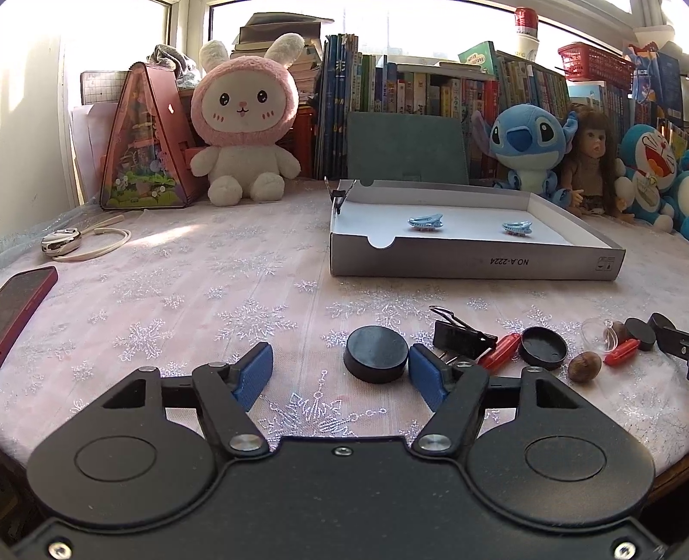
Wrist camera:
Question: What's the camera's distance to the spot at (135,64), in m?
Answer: Around 0.336 m.

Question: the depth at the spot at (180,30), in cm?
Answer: Around 59.0 cm.

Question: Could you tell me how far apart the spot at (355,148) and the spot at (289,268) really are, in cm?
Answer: Around 33.7 cm.

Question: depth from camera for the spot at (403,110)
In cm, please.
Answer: Around 55.7 cm.

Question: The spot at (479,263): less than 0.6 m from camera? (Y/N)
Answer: Y.

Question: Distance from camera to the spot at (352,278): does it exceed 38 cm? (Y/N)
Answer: N.

